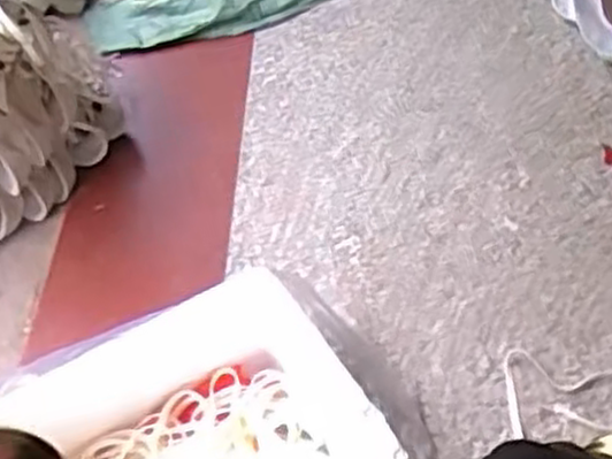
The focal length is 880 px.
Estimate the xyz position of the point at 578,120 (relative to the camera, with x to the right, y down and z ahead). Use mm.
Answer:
(380, -152, 1189)

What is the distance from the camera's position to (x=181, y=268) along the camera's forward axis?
3.608 ft

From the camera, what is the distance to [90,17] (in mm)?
1501

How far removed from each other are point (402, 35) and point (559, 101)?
27.3cm

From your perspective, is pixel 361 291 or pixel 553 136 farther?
pixel 553 136

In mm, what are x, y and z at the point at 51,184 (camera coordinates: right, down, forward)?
(-339, -62, 1205)

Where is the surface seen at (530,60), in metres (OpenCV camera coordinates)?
(0.339, -0.254, 1.283)

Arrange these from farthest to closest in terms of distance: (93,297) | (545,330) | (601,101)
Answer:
(601,101)
(93,297)
(545,330)

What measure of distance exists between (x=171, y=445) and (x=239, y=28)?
725mm

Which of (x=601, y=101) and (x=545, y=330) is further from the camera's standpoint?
(x=601, y=101)

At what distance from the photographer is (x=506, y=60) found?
1.290 metres

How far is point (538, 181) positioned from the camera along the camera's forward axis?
113.1cm

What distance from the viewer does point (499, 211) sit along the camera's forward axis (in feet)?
3.630

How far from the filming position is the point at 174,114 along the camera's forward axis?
1.317m

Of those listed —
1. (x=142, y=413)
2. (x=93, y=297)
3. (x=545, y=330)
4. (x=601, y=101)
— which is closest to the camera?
(x=142, y=413)

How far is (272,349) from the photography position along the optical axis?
0.923m

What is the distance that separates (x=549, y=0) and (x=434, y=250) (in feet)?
1.690

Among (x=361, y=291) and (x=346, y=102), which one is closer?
(x=361, y=291)

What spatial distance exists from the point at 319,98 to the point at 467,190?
273 millimetres

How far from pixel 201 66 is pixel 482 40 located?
0.438 m

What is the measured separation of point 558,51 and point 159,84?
61.1 centimetres

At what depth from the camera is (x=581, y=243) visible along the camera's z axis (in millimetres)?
1062

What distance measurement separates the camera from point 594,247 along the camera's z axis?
1.057m
